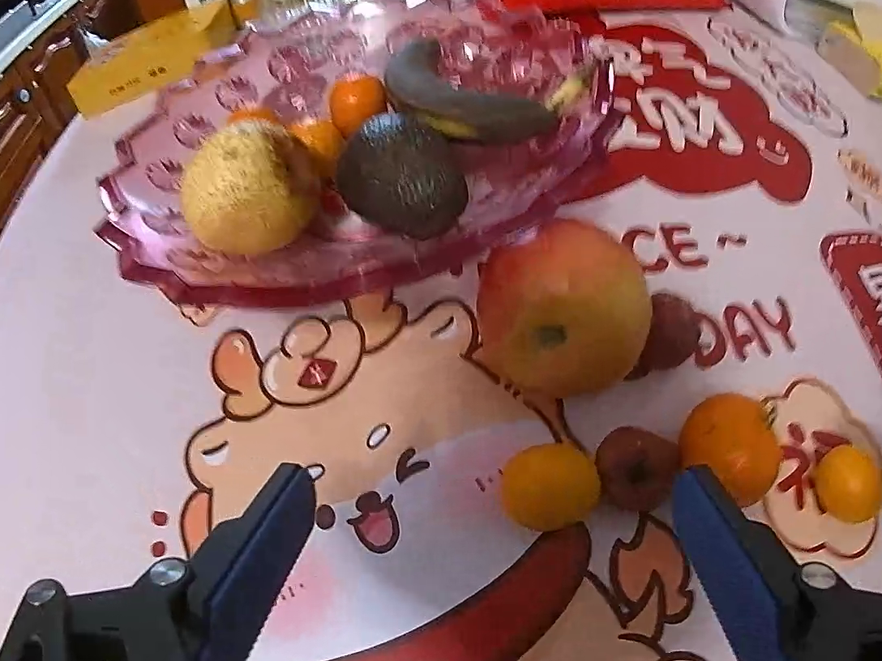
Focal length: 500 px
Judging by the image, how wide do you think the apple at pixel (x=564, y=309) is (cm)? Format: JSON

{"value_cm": 6.4}

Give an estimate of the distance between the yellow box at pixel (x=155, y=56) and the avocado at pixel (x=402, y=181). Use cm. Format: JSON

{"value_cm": 39.0}

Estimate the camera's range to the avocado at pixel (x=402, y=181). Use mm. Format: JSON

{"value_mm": 208}

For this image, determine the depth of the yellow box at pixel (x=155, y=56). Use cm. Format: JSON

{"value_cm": 35.5}

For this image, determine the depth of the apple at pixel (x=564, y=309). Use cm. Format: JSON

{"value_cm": 17.1}

